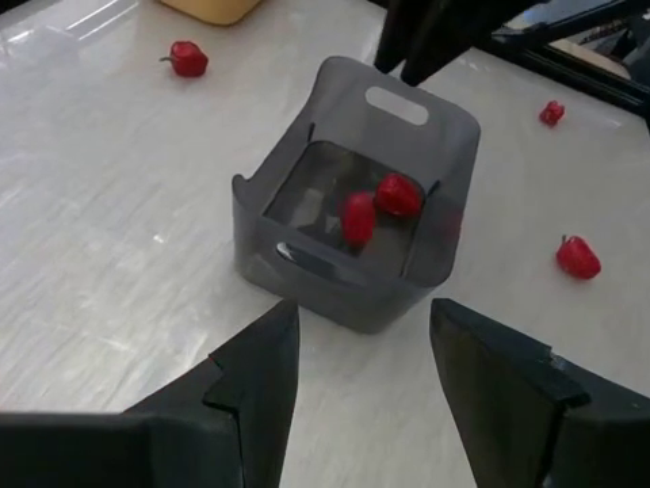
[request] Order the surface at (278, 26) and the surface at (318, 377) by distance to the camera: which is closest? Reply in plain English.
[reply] the surface at (318, 377)
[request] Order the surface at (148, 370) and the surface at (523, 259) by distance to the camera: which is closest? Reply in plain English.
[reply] the surface at (148, 370)
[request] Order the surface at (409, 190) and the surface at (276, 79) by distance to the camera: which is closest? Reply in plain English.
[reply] the surface at (409, 190)
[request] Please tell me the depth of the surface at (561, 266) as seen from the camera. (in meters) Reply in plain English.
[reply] Depth: 0.398 m.
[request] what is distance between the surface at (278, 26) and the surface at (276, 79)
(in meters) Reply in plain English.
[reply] About 0.108 m apart.
